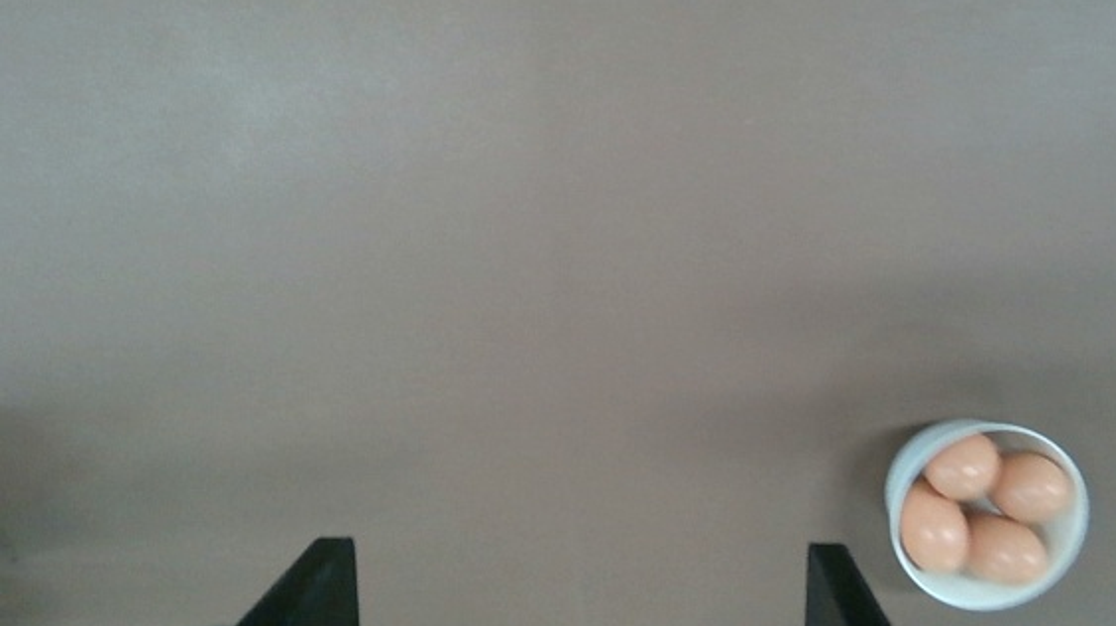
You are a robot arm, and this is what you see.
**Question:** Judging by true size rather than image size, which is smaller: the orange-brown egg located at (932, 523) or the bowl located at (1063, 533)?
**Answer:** The orange-brown egg.

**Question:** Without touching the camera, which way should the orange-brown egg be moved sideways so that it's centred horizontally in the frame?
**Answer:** Left.

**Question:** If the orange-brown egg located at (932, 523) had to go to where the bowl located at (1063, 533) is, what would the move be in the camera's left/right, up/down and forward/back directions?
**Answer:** Right: 85 millimeters, down: 10 millimeters and forward: 10 millimeters.

